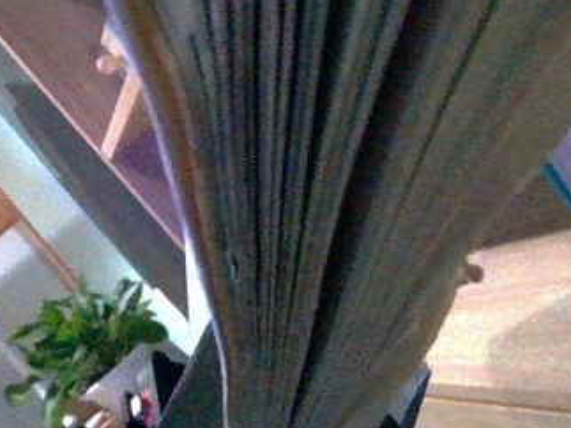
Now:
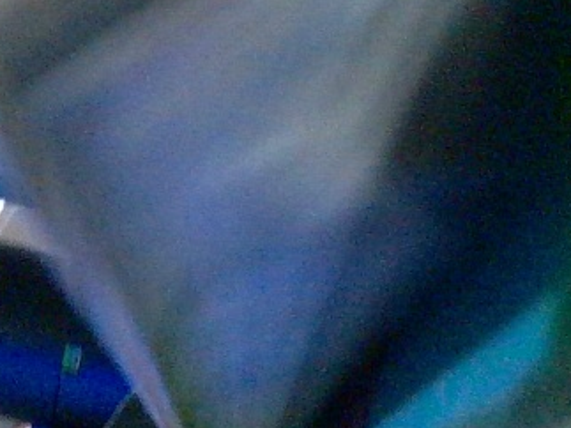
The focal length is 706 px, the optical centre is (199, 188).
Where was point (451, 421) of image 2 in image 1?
on the gripper
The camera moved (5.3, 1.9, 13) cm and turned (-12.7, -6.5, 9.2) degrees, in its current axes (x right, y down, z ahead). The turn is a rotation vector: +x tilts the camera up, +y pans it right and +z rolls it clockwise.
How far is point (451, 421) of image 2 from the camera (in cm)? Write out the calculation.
Match in image 1: it moves with the camera, so can't triangulate
Estimated depth ≈ 7.7 cm
